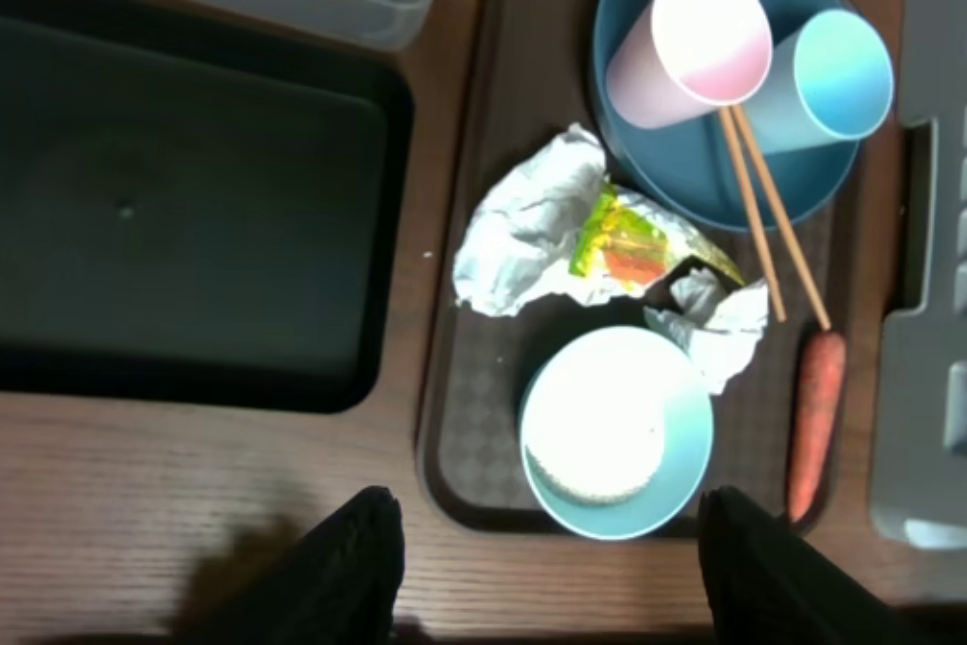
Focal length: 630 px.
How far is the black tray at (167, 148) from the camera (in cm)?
31.9
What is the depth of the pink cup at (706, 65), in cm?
34.8
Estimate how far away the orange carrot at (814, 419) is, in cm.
44.2
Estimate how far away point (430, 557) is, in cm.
36.3
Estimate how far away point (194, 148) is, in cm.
32.7
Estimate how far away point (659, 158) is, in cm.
41.4
